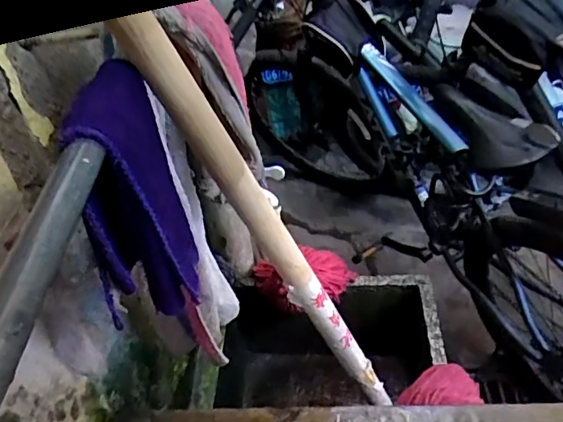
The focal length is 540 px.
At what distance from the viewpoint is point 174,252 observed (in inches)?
14.68

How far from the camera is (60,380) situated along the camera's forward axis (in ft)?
1.604

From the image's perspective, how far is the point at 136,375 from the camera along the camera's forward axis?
0.703 metres

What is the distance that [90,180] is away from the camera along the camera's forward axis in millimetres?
285

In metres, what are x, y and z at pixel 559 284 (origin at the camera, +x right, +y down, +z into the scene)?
(0.731, 0.193, 1.413)

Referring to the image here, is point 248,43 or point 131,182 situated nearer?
point 131,182

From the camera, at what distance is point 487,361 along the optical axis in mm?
1366

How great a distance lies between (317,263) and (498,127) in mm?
416

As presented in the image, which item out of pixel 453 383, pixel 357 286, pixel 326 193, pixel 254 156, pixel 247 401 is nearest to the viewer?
pixel 254 156

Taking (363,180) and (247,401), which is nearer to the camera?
(247,401)

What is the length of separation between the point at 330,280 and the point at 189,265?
69.7 cm

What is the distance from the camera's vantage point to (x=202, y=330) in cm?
63.2

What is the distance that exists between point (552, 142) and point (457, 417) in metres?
0.469

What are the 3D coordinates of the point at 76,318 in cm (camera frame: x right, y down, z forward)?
(-20.8, 10.9, 54.7)

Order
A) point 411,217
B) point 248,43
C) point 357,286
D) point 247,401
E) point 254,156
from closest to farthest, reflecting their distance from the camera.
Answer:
point 254,156
point 357,286
point 247,401
point 248,43
point 411,217

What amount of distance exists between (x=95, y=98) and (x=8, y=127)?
0.184 meters

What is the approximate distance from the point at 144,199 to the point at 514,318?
1155 millimetres

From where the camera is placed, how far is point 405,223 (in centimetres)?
169.7

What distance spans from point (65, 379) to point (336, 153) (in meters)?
1.522

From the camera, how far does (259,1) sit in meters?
1.335

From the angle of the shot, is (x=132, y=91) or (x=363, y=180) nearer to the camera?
(x=132, y=91)

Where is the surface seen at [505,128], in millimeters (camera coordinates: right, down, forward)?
(358, -132, 860)

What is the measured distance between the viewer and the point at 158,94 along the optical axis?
37.0cm
